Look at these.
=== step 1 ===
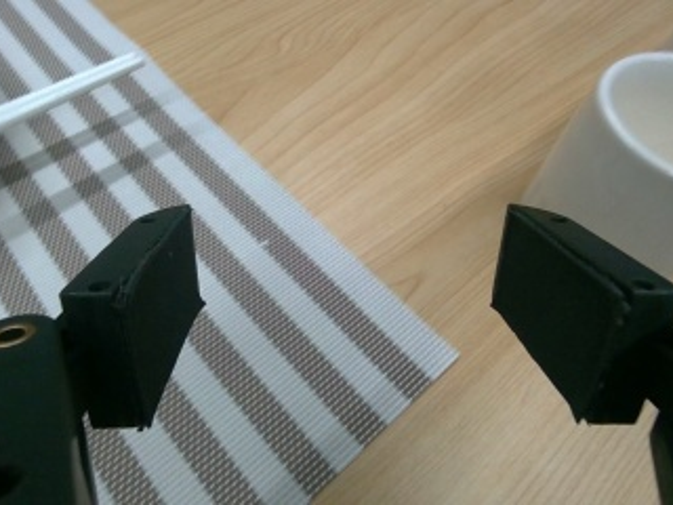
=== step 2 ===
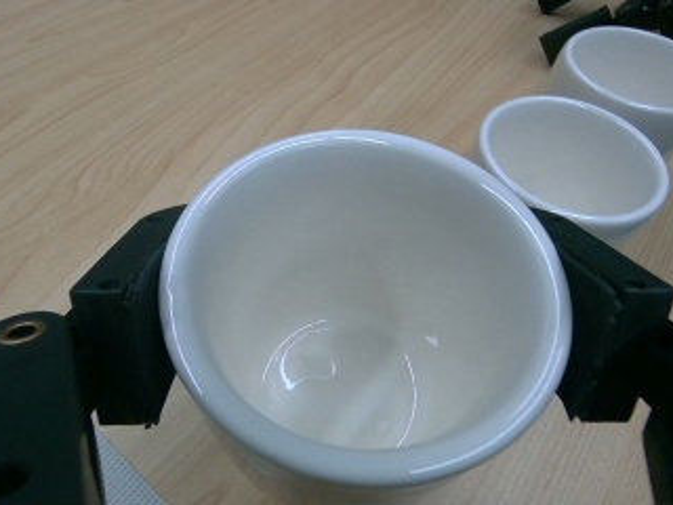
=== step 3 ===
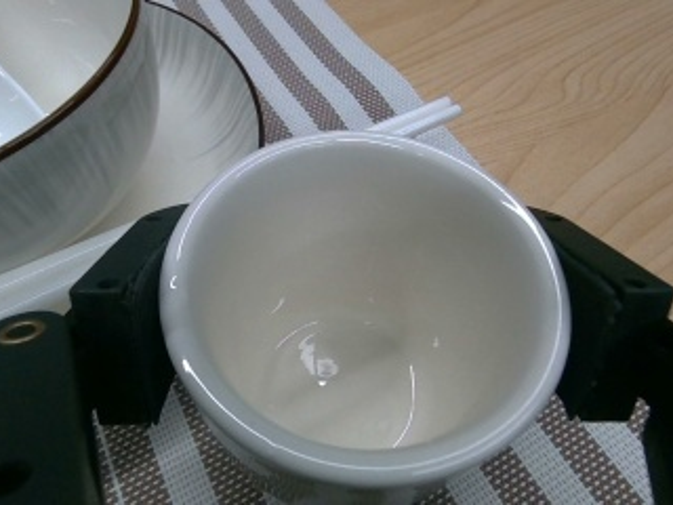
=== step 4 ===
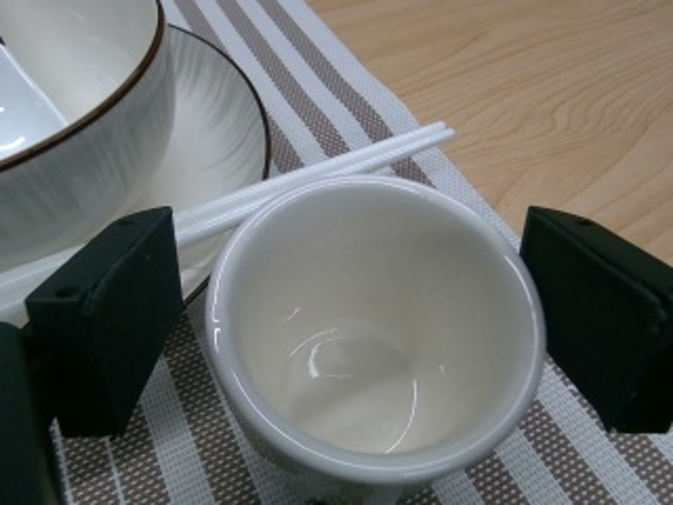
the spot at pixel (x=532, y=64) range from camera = 9.9 in
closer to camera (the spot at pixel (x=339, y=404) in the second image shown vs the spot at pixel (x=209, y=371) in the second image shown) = the spot at pixel (x=209, y=371) in the second image shown
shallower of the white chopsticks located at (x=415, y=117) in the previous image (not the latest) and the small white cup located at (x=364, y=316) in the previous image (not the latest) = the small white cup
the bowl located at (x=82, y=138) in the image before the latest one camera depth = 3.9 in
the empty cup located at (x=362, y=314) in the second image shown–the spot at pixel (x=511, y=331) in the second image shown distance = 1.8 in
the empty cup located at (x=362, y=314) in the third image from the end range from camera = 4.9 in
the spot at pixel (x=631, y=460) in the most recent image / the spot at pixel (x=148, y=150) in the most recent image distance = 6.7 in
